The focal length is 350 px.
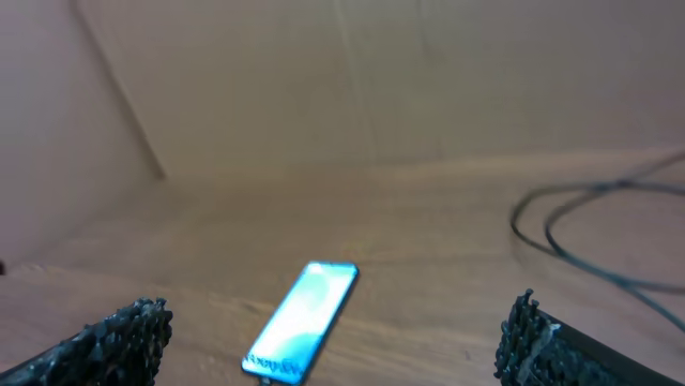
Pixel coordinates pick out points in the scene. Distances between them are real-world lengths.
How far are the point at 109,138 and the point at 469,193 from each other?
0.963m

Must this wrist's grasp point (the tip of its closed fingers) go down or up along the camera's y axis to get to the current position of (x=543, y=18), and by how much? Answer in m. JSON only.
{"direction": "up", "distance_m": 0.273}

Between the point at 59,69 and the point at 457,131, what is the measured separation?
0.980 m

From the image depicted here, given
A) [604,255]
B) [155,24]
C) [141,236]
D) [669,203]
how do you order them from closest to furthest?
1. [604,255]
2. [669,203]
3. [141,236]
4. [155,24]

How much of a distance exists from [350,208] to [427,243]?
171 mm

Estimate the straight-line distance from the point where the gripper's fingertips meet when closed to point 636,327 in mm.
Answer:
311

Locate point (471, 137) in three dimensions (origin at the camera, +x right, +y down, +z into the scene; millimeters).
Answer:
(227, -92, 596)

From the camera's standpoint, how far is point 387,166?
677 mm

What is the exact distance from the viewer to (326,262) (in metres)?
0.470

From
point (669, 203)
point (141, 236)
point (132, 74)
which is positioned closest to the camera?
point (669, 203)

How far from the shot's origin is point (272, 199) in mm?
699

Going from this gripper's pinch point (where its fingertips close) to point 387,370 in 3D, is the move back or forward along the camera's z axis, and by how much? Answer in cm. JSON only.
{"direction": "forward", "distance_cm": 21.3}

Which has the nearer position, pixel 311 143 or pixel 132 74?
pixel 311 143

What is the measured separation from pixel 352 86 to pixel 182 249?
43.0cm

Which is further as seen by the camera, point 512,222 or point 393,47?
point 393,47

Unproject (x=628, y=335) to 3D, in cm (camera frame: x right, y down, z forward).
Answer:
(23.1, 11.5, 27.5)

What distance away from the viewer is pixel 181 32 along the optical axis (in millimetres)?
762

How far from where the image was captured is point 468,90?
562mm

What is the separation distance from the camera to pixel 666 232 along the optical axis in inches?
13.82

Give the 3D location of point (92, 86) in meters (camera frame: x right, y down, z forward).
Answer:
(-0.671, -0.286, 0.935)

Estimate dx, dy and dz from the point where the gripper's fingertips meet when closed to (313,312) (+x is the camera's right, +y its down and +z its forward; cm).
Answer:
(-2.9, 9.9, 29.0)

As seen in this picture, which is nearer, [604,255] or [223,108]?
[604,255]

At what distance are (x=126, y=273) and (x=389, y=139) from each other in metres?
0.531

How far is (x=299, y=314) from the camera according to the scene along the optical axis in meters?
0.389

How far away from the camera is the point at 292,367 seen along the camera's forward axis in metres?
0.329

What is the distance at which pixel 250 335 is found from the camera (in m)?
0.393

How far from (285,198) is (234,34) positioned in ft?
1.150
